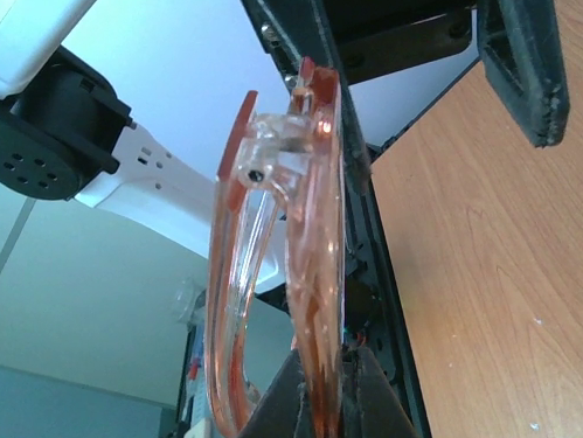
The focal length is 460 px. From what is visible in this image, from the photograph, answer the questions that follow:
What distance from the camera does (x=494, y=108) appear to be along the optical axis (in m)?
0.51

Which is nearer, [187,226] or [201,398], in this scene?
[187,226]

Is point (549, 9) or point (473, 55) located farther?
point (473, 55)

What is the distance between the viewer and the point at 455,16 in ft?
0.50

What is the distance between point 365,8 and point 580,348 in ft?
1.01

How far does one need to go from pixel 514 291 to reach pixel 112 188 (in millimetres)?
346

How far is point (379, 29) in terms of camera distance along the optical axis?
15.6 cm

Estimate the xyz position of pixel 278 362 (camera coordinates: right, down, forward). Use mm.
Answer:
(-17, 206, 662)

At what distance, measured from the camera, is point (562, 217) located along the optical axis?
0.38m

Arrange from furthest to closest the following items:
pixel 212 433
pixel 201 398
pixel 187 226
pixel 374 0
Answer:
1. pixel 201 398
2. pixel 212 433
3. pixel 187 226
4. pixel 374 0

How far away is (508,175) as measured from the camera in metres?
0.45

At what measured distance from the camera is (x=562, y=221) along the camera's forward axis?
14.98 inches

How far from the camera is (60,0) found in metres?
0.24

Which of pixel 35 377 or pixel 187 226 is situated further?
pixel 35 377

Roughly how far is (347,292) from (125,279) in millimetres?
739

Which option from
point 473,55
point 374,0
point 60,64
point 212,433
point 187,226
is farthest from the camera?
point 212,433

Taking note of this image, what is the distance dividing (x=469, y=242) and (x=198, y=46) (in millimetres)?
438

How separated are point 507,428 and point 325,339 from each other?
1.162 ft

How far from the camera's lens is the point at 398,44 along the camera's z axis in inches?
6.34

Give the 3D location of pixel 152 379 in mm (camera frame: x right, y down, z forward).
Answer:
(-418, 483, 1417)

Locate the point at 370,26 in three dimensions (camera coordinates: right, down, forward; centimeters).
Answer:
(2.8, -6.8, 15.7)

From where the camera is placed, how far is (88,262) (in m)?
1.06

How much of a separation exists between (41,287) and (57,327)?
6.30 inches
